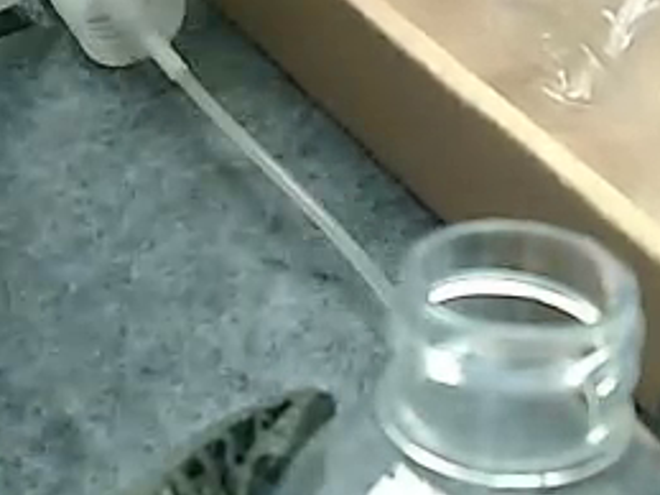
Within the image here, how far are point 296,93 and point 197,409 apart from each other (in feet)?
0.23

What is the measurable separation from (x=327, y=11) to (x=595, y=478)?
119 millimetres

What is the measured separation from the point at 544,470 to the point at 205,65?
6.29 inches

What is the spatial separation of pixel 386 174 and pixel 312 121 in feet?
0.07

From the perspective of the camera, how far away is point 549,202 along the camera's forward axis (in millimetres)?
177

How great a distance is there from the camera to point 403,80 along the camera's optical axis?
0.19 metres

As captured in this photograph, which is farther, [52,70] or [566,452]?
[52,70]

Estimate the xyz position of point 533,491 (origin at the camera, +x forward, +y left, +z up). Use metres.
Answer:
(0.101, -0.018, -0.022)

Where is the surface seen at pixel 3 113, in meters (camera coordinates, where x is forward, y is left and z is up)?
(0.239, 0.064, 0.027)

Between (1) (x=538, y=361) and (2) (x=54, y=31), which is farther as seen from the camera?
(2) (x=54, y=31)

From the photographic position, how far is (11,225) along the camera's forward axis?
0.23 m

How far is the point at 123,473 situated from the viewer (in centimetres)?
19.8

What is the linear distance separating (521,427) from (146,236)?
132 mm

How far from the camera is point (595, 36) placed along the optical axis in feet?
0.78

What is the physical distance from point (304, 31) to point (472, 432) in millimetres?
128

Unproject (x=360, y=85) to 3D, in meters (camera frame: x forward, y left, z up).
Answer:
(0.209, -0.006, 0.030)

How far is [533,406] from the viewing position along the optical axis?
101 millimetres

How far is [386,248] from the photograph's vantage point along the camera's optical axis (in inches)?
8.53

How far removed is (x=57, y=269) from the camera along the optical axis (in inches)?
8.62

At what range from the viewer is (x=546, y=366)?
0.327 ft
